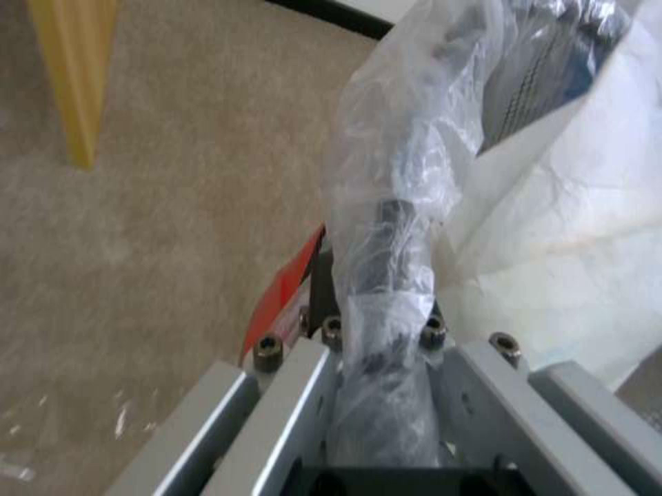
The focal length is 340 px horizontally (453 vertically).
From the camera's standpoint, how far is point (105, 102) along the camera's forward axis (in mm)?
549

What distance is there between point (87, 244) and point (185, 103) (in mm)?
260

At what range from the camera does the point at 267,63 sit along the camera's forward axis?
2.456ft

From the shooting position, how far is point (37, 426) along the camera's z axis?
1.193ft

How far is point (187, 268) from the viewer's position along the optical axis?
498mm

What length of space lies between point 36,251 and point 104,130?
0.176 metres

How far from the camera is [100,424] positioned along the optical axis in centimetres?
38.6

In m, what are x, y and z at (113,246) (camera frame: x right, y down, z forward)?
(-0.302, -0.002, 0.467)

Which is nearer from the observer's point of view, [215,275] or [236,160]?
[215,275]

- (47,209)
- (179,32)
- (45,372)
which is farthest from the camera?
(179,32)

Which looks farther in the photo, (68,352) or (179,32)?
(179,32)

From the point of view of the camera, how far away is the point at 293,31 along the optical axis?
835 millimetres

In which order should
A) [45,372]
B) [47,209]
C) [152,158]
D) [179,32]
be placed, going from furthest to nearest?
[179,32], [152,158], [47,209], [45,372]

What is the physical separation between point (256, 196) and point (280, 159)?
89 mm

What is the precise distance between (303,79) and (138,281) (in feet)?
1.630

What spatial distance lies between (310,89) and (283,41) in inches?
4.86

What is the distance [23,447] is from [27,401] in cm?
3.6

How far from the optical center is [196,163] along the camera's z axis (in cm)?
57.4

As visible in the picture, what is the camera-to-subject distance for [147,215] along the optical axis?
504 millimetres

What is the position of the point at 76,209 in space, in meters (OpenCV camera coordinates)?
(-0.354, -0.041, 0.465)

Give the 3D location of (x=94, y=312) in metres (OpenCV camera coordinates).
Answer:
(-0.300, 0.062, 0.427)

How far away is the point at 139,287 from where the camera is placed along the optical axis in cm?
46.0

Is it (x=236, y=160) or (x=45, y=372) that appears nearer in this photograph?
(x=45, y=372)
